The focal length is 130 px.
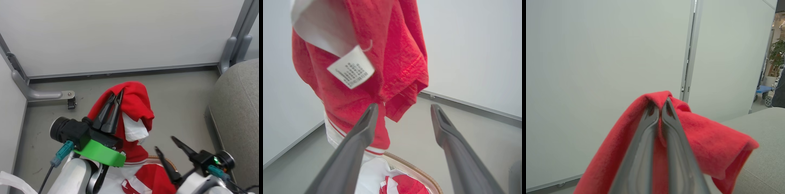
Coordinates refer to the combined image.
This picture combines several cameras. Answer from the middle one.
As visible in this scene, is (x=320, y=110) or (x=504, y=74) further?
(x=320, y=110)

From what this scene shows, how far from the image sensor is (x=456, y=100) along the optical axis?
2.323 ft

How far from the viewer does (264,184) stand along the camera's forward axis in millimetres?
511

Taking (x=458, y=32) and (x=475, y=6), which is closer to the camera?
(x=475, y=6)

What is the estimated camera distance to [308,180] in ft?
1.68

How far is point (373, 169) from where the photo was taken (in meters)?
0.44

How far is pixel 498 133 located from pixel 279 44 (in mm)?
956

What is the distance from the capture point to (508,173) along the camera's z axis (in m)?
0.46

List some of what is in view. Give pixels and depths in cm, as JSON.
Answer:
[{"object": "basket", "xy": [412, 170], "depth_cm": 36.7}]

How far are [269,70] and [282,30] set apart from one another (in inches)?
5.35

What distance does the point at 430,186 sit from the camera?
0.34 meters

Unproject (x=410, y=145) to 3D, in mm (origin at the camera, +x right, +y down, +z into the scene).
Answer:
(81, 222, 596)

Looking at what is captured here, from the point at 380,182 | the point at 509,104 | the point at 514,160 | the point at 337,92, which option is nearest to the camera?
the point at 337,92

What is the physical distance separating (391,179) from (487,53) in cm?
59.5

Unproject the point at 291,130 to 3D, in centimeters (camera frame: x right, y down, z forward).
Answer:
(-40.8, 13.3, 54.3)

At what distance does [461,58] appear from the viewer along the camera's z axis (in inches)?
22.86

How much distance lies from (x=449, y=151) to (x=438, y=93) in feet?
2.35

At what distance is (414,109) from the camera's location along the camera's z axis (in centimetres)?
78.1
